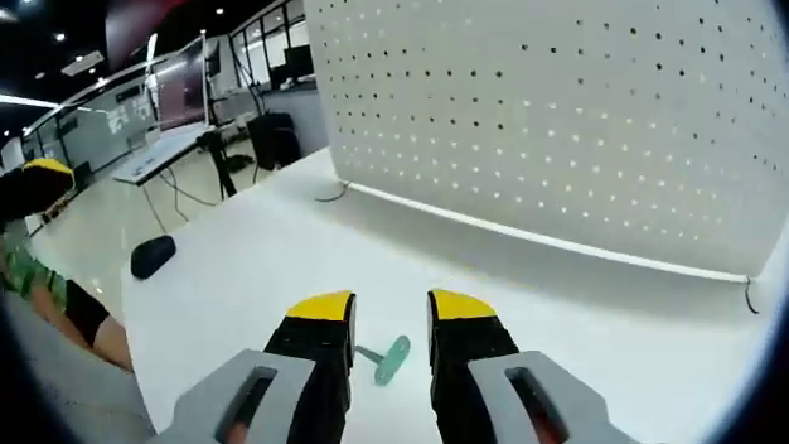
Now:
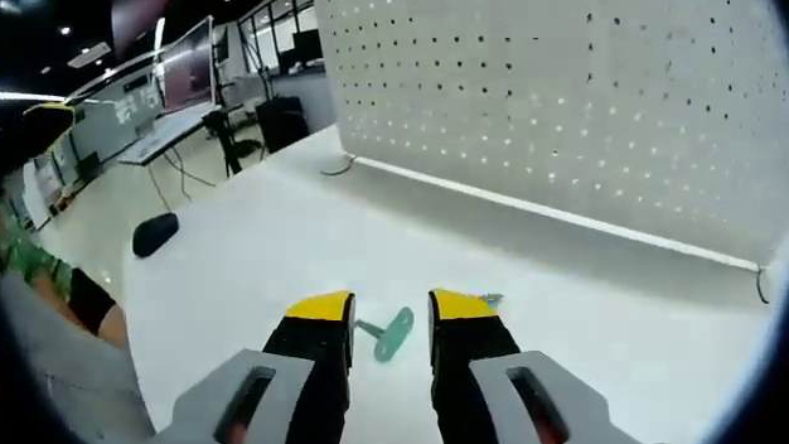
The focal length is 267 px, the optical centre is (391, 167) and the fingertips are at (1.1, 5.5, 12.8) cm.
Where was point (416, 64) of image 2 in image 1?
[408, 96]
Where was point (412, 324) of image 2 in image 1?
[409, 350]
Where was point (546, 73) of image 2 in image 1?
[536, 107]
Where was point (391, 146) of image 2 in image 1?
[384, 175]
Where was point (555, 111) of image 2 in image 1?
[545, 144]
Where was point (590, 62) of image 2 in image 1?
[580, 96]
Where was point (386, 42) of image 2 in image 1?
[379, 73]
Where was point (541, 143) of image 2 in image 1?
[531, 173]
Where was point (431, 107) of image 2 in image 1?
[424, 138]
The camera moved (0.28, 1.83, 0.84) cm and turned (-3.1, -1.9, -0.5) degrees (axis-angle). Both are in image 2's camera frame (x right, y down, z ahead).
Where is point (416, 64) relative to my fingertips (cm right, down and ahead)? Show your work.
In image 1: (408, 96)
Lens distortion: too large to triangulate
Estimated depth ~ 28.0 cm
Right of the camera ~ 2.8 cm
Down from the camera ~ -11.4 cm
Offset = (right, down, depth) - fingertips = (2.8, -11.4, 28.0) - (1.1, 5.5, 12.8) = (1.7, -16.9, 15.2) cm
Is that point where the fingertips would close? no
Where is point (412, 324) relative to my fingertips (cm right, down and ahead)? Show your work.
In image 1: (409, 350)
Lens distortion: too large to triangulate
Estimated depth ~ 17.2 cm
Right of the camera ~ 1.6 cm
Down from the camera ~ 11.5 cm
Offset = (right, down, depth) - fingertips = (1.6, 11.5, 17.2) - (1.1, 5.5, 12.8) = (0.5, 6.0, 4.4) cm
Is that point where the fingertips would close? no
